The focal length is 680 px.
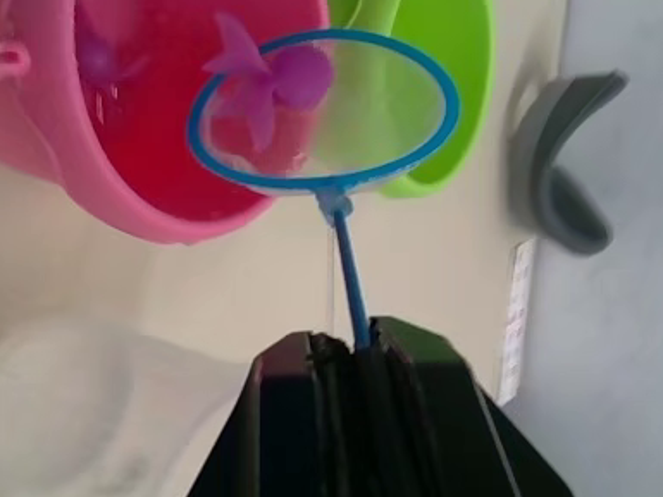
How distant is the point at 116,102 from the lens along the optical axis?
0.793ft

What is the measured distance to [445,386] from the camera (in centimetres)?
6.9

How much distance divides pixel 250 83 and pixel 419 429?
147 millimetres

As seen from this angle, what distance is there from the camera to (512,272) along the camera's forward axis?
694mm

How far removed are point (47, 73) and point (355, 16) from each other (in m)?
0.144

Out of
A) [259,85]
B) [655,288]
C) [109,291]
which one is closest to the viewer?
[259,85]

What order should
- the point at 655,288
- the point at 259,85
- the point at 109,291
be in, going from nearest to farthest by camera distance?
the point at 259,85, the point at 109,291, the point at 655,288

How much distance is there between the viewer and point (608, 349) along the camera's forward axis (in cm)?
75.1

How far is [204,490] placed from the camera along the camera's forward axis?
0.205 feet

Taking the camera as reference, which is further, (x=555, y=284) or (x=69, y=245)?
(x=555, y=284)

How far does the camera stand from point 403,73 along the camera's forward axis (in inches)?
7.81

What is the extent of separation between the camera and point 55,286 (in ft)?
0.853

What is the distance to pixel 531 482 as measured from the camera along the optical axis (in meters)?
0.061

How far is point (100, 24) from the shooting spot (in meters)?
0.232

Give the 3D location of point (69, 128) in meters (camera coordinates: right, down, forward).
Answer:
(-0.067, -0.030, 0.170)

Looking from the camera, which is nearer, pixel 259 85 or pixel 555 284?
pixel 259 85

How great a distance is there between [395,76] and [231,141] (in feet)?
0.165

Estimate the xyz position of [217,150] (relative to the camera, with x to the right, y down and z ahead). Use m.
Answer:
(-0.031, -0.027, 0.187)

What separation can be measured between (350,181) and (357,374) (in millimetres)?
101

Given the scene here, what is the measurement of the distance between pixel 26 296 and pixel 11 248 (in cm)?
2.0

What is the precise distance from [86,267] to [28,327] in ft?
0.113

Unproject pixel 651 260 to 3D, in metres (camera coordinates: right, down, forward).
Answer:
(0.325, 0.013, 0.698)
